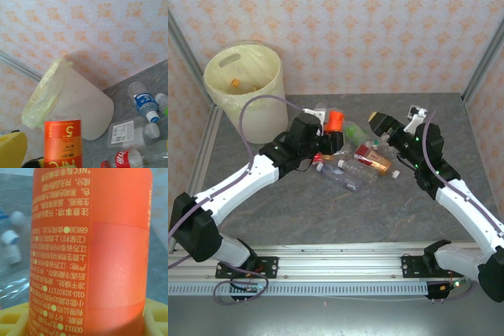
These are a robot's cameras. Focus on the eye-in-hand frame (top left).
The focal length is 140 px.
Prompt: what's the side-to-side gap from the fingers to the pale yellow liner at 42,101
[cm] Tell me briefly.
Response: Approximately 16.8 cm to the left.

Prompt: Please tell me the depth of the pale yellow liner at 42,101 as seen from the camera. [cm] Tell me briefly.
Response: 44.0 cm, roughly.

